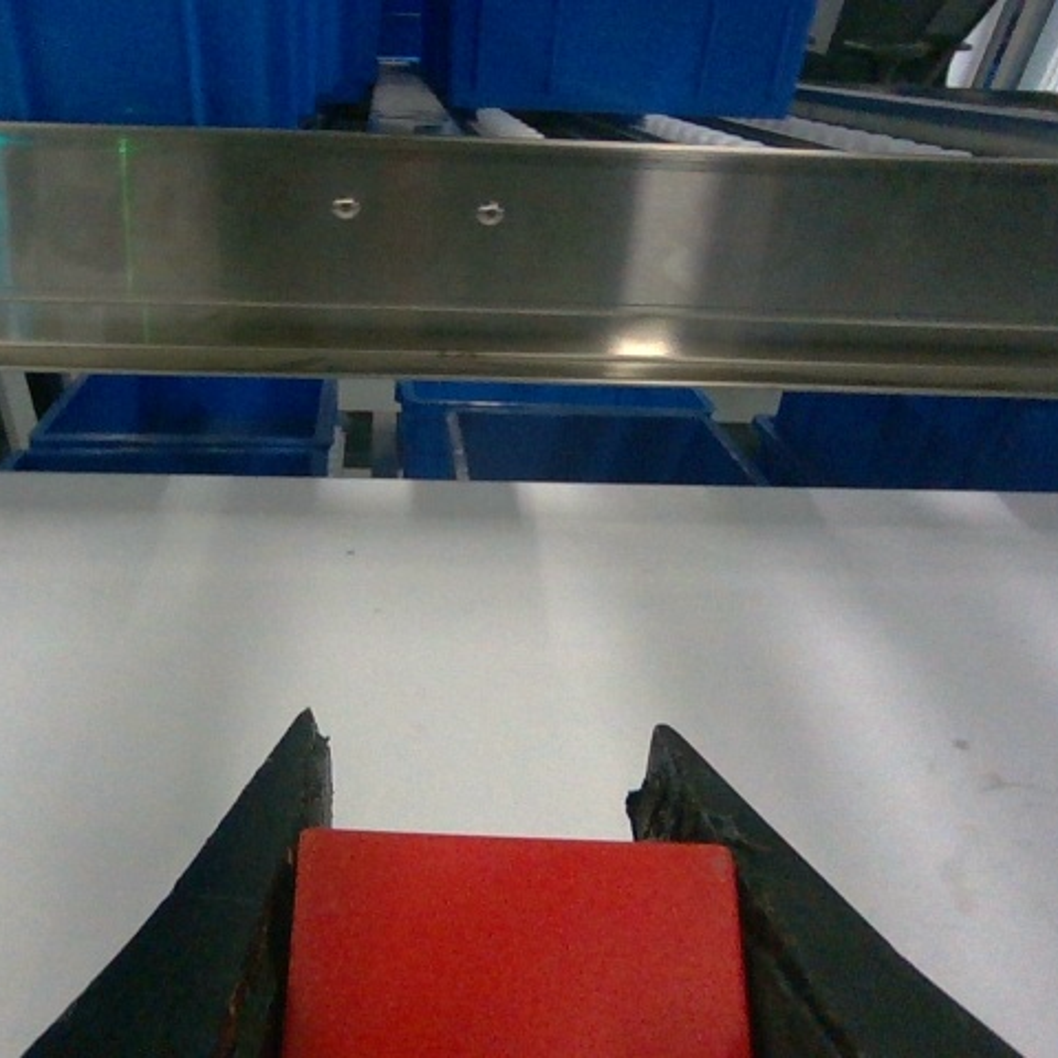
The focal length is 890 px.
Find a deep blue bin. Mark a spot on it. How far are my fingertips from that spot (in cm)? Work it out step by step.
Where the fingertips would meet: at (487, 750), depth ≈ 10.1 cm
Deep blue bin: at (721, 54), depth ≈ 77.7 cm
Ahead = object depth - fingertip depth = 77.7 - 10.1 = 67.6 cm
Right of the fingertips ≈ 26.6 cm
Down from the fingertips ≈ -46.2 cm
Straight-line distance = sqrt(ahead^2 + right^2 + down^2) = sqrt(67.6^2 + 26.6^2 + (-46.2)^2) = 86.1 cm
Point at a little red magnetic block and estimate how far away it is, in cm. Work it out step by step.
Pixel: (441, 946)
Edges: (292, 943), (739, 943)
Apparent size = 739 - 292 = 447 px
Real size ≈ 3.7 cm
Distance from the camera = focal length * real size / apparent size = 890 * 3.7 / 447 = 7.4 cm
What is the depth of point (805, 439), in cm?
97.1
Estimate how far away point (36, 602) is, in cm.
39.5
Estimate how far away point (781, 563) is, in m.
0.442
